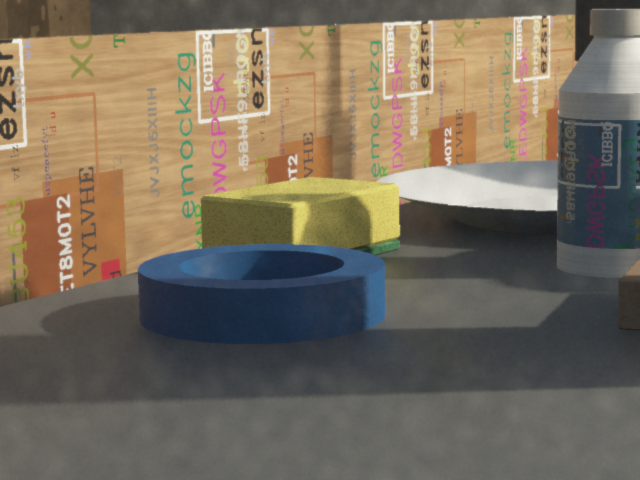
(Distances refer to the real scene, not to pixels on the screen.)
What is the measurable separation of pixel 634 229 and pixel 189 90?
0.715 m

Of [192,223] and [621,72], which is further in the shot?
[192,223]

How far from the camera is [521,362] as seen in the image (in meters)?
0.580

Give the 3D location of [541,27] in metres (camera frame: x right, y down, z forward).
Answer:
(0.313, -0.300, 2.063)

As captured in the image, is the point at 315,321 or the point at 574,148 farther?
the point at 574,148

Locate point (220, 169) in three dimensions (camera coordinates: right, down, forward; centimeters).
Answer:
(-9.8, -7.0, 143.9)

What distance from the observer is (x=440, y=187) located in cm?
101.8

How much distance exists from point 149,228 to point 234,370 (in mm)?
790

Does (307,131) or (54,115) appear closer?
(54,115)

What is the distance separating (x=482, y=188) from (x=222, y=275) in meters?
0.374

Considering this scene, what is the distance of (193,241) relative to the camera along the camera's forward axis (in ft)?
4.627

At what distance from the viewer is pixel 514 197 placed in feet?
3.367

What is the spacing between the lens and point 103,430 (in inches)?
19.54

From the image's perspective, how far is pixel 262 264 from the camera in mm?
708

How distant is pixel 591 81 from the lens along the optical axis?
0.744 meters

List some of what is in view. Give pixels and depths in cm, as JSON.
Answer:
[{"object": "sponge", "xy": [305, 215], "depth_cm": 76.8}]

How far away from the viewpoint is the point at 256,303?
615 millimetres

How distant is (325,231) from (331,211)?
12 millimetres
